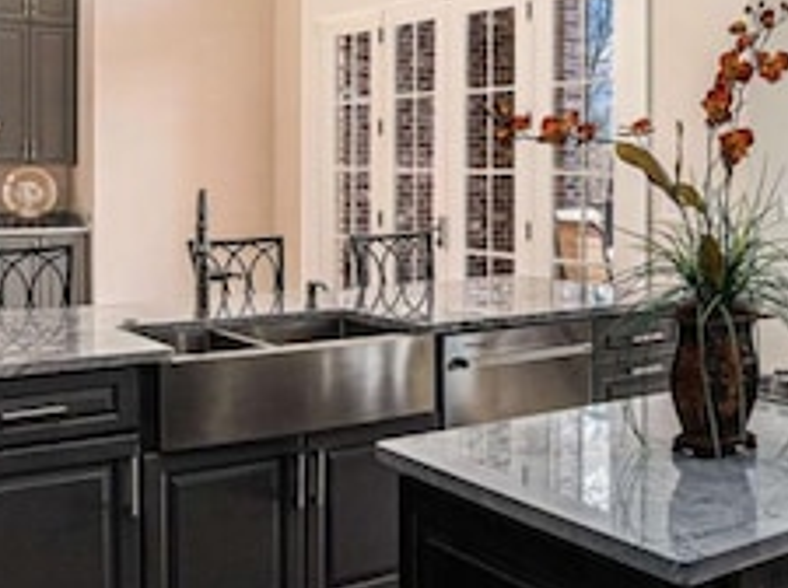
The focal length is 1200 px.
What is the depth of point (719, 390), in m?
1.987
